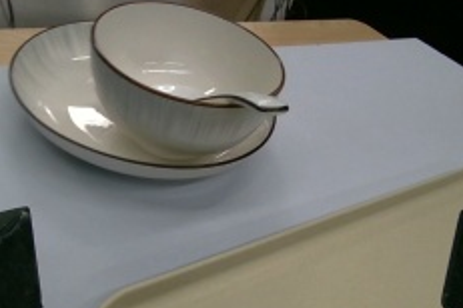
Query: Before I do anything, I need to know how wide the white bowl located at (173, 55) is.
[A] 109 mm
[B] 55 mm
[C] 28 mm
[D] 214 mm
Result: A
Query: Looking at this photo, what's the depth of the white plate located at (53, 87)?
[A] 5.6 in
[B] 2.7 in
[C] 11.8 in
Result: C
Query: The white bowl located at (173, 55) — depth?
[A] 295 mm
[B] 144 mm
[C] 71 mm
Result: A
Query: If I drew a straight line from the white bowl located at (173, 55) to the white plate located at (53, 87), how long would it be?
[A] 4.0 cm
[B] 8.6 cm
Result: B
